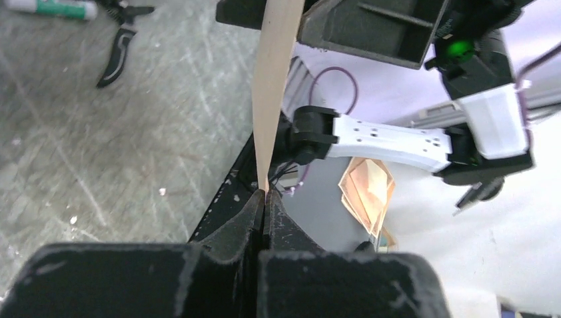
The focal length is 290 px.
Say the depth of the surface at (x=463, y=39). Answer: Approx. 10.4in
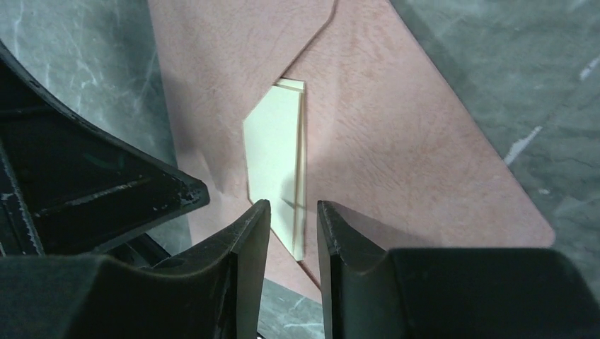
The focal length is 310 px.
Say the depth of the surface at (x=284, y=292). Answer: Approx. 7.8in
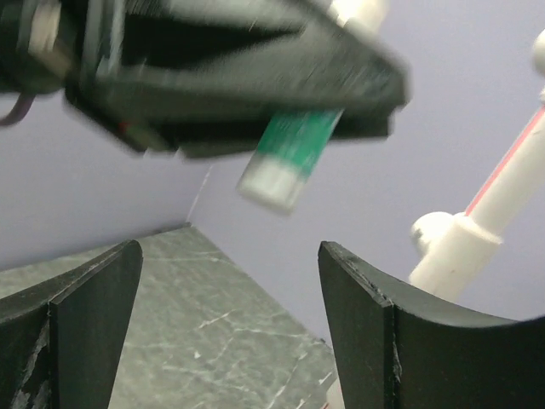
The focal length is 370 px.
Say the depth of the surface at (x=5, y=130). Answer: Approx. 20.8in
